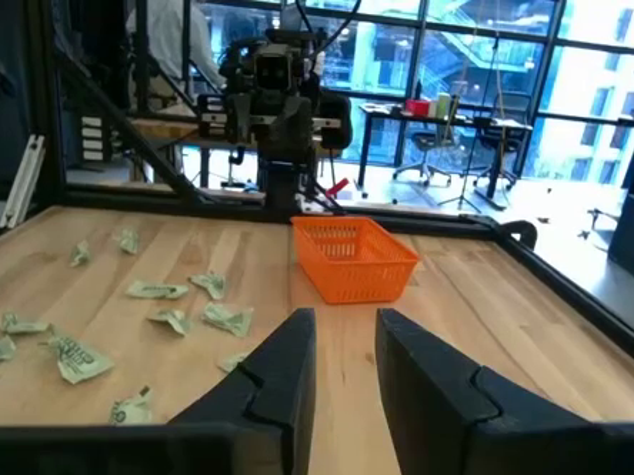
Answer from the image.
The orange bin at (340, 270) lies ahead of the gripper tips, along the gripper axis, by 353 mm.
